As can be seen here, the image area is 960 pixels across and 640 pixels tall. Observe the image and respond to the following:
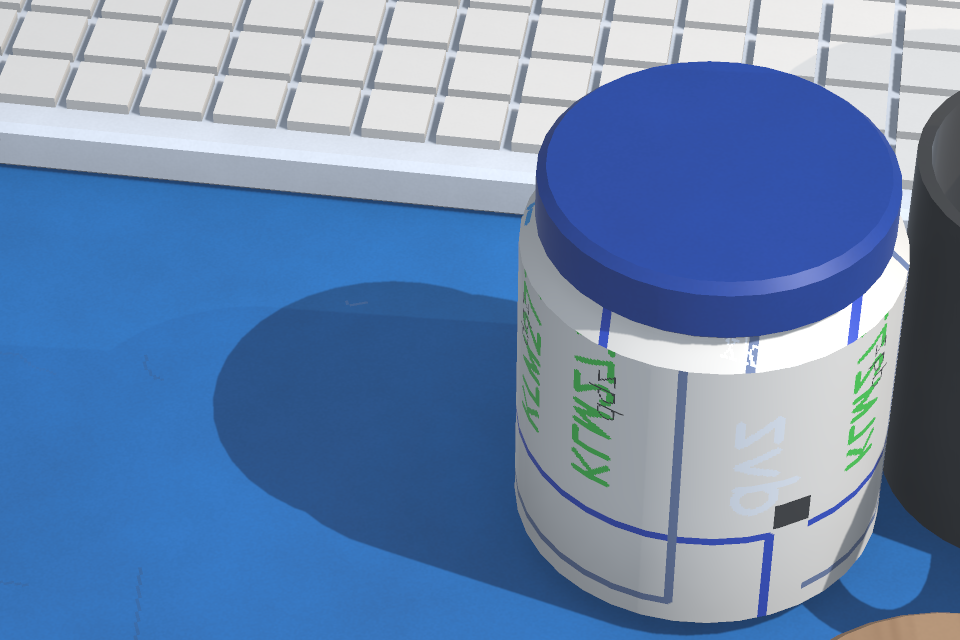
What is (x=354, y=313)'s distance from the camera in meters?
0.745

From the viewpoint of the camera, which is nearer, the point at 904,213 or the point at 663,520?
the point at 663,520

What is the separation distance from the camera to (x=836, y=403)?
630 mm

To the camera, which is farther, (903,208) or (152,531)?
(903,208)

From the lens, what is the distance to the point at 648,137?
0.637 metres

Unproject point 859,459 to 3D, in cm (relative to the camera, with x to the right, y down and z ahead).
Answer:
(8.0, 3.0, 65.0)

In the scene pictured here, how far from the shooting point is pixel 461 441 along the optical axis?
28.03 inches

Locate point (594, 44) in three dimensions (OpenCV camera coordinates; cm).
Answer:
(3.0, -7.1, 79.7)

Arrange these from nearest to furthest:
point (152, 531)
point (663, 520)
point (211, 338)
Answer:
point (663, 520)
point (152, 531)
point (211, 338)

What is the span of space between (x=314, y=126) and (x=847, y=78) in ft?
0.449

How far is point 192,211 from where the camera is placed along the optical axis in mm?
773

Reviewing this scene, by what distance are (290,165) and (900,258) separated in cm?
19.1

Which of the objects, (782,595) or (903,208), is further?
(903,208)

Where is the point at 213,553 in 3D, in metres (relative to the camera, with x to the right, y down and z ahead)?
(-0.059, 0.052, 0.685)

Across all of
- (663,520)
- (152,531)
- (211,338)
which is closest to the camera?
(663,520)

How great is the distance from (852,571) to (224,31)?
0.758ft

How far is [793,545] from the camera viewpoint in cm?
65.2

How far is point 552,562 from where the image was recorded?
674 millimetres

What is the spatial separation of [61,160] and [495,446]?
0.147 meters

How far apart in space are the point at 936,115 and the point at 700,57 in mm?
139

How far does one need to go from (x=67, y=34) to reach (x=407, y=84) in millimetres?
91

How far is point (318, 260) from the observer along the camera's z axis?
0.759 m

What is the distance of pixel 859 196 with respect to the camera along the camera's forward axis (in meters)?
0.623
